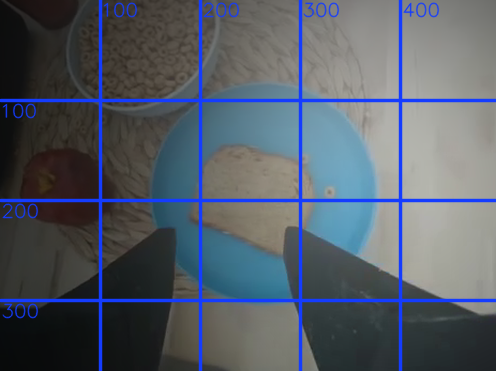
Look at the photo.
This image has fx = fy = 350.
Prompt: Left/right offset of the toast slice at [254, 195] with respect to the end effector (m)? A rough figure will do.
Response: 0.04 m to the right

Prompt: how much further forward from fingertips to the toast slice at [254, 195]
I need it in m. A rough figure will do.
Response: about 0.21 m

